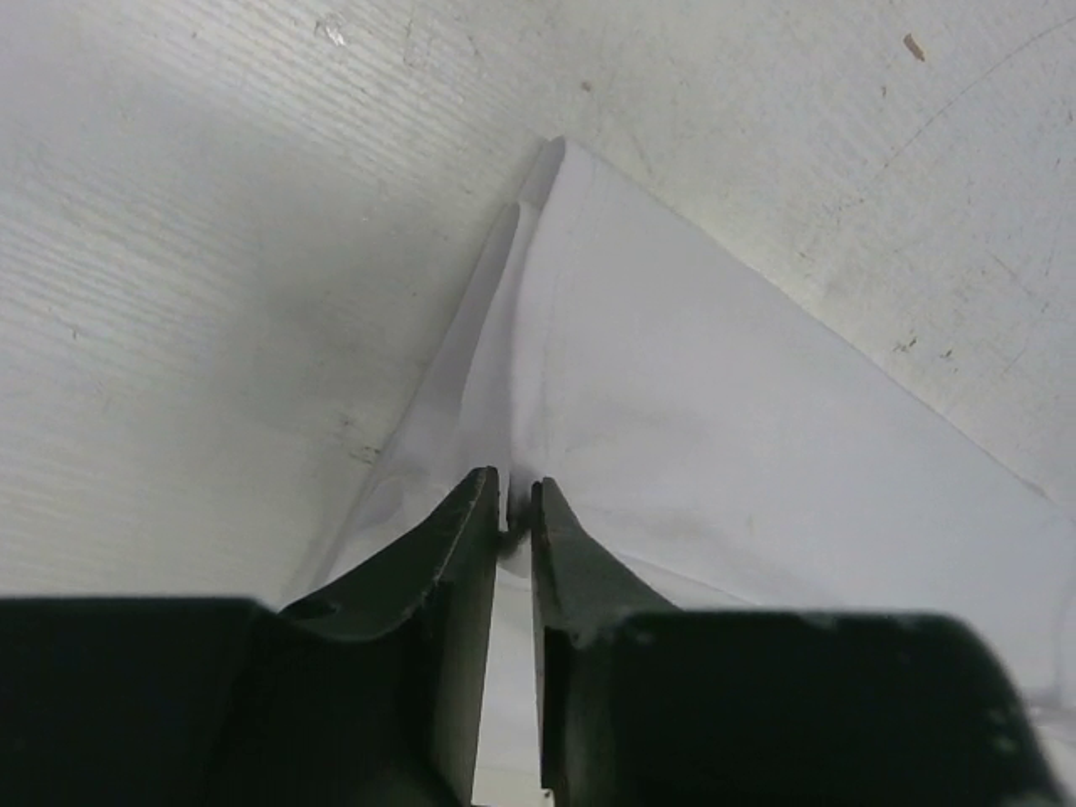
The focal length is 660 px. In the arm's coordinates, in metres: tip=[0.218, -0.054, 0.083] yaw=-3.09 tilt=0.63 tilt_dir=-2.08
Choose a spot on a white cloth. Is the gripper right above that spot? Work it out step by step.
White cloth: at (748, 463)
Spot straight below the gripper: (443, 392)
Error right in the image ~ 0.123 m
Error up in the image ~ -0.045 m
Image right, in the arm's axes = (cos(yaw), sin(yaw)) = (cos(-3.09), sin(-3.09)) = (-0.999, -0.052)
Image up, in the arm's axes = (-sin(yaw), cos(yaw)) = (0.052, -0.999)
Move = error right * image right + error up * image up = 0.123 * (-0.999, -0.052) + (-0.045) * (0.052, -0.999) = (-0.125, 0.039) m
New position = tip + move = (0.218, -0.054) + (-0.125, 0.039) = (0.093, -0.015) m
Length of the move = sqrt((-0.125)**2 + 0.039**2) = 0.131 m
Lined up (within 0.02 m)? 0.131 >= 0.02, so no
